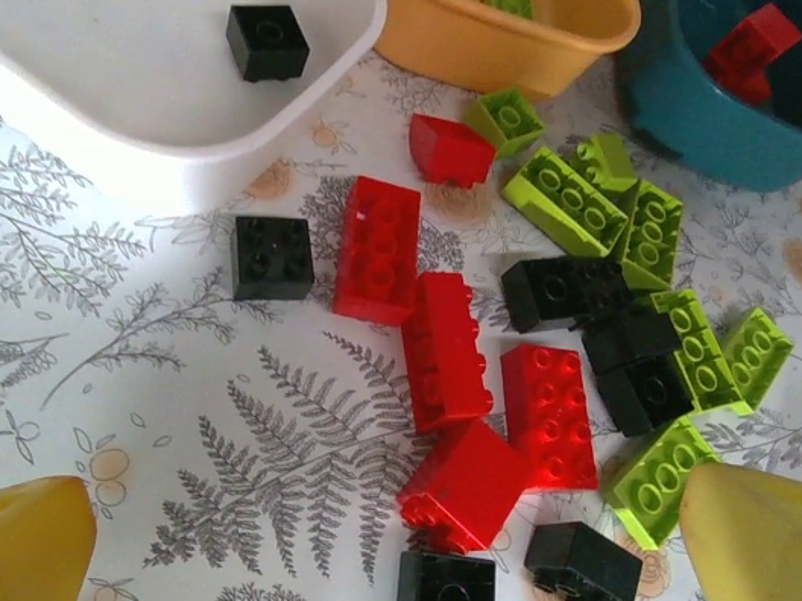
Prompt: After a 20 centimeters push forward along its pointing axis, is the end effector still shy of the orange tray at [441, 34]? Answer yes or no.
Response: yes

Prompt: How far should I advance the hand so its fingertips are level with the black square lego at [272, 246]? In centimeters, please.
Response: Approx. 16.3 centimeters.

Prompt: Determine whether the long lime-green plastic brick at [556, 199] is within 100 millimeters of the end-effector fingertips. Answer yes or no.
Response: no

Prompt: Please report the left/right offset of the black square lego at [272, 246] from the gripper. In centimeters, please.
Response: Probably 4.5 centimeters left.

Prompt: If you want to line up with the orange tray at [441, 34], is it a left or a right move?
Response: I'm going with right.

